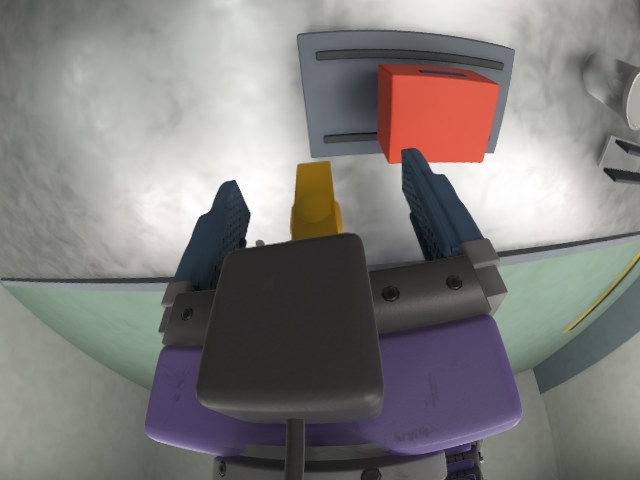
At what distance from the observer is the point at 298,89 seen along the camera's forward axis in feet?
0.848

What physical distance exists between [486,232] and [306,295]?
18.79 inches

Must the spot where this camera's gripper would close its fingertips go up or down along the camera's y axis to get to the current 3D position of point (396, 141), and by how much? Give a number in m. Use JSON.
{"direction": "up", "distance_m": 0.042}

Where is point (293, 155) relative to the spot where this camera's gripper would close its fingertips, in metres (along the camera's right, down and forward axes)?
(-0.032, -0.069, 0.163)

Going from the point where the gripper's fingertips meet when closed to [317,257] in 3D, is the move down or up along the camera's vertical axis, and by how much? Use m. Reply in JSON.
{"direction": "down", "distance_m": 0.037}

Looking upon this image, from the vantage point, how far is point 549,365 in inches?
213.14

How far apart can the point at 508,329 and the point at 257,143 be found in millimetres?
4236

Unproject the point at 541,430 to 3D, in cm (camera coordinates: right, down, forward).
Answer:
(656.8, 564.9, 475.1)

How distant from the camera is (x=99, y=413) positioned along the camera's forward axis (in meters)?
3.975

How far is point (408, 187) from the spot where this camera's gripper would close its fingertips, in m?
0.050

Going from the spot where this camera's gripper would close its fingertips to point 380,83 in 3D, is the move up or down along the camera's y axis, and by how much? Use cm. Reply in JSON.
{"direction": "up", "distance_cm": 9.3}

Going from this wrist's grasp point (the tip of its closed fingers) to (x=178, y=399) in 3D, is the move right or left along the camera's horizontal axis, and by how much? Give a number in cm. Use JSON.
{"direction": "left", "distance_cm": 3.7}

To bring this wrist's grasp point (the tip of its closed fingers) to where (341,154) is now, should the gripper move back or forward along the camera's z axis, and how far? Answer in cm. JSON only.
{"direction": "forward", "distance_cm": 12.3}

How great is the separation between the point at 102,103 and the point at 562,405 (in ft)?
31.540

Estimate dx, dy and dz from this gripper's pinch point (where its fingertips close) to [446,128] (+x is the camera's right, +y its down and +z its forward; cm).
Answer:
(9.8, -5.3, 3.0)

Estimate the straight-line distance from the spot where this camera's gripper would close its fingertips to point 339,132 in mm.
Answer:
130

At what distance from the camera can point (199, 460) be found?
212.42 inches

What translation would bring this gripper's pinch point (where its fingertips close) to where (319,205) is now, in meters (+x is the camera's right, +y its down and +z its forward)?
(-0.001, 0.011, 0.018)

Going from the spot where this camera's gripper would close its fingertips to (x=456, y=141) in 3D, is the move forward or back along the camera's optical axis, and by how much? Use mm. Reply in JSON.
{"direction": "forward", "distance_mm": 37}

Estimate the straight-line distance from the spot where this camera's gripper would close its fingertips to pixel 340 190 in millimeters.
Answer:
207
